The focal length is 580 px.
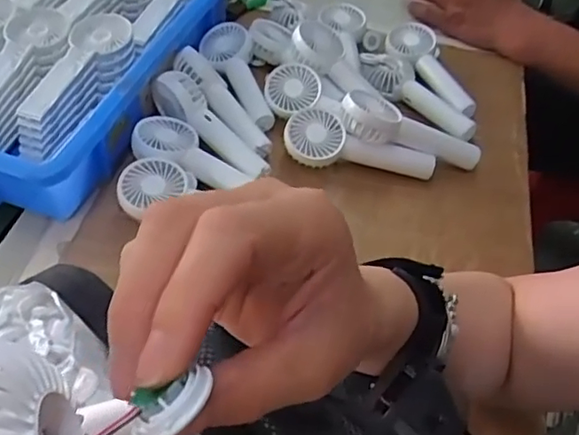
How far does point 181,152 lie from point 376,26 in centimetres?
33.9

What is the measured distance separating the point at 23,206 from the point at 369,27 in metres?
0.448

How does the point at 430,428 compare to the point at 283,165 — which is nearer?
the point at 430,428

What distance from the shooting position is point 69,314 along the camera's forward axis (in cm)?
35.1

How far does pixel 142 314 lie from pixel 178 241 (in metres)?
0.021

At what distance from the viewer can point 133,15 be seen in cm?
66.0

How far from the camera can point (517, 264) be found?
1.674 feet

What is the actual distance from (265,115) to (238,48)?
0.336 ft

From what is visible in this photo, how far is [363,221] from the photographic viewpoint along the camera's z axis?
518 millimetres

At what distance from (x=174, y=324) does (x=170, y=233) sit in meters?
0.028

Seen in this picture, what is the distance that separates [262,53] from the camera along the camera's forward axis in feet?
2.104

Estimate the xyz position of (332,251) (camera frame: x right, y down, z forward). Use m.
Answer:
(0.013, 0.010, 0.178)

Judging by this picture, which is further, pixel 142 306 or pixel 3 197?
pixel 3 197

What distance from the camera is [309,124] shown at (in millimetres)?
551

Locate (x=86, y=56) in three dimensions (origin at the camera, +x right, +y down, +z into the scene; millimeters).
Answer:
(-183, -146, 542)

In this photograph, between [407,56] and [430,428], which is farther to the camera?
[407,56]

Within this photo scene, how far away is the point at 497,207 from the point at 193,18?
373 millimetres

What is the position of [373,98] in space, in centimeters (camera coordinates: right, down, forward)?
(8.2, -11.5, 56.2)

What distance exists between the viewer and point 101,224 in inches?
19.95

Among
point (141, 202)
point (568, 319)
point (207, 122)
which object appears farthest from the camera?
point (207, 122)

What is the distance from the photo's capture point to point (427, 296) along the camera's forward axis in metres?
0.287

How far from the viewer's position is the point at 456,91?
0.620 m

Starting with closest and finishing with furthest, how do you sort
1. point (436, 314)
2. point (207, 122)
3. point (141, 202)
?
point (436, 314)
point (141, 202)
point (207, 122)
